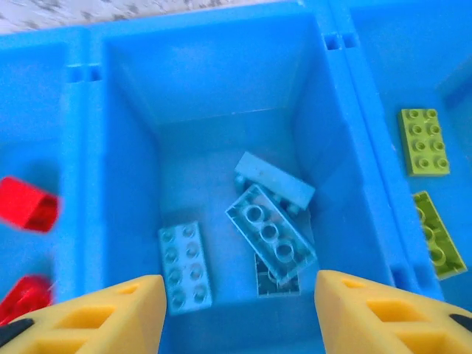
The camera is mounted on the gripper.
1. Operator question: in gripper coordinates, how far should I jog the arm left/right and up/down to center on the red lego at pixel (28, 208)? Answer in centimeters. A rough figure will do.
16 cm left / 5 cm down
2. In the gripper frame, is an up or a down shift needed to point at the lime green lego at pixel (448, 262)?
Down
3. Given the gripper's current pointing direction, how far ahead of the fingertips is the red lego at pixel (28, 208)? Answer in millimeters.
123 mm
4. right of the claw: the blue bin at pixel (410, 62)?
Yes
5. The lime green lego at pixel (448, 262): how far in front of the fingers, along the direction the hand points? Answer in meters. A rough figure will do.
0.10 m
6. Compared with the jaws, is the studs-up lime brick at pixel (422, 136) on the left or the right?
Right
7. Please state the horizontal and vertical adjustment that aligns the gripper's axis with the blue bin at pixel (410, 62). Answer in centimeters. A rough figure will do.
14 cm right / 6 cm up
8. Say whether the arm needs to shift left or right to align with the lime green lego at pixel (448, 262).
Right
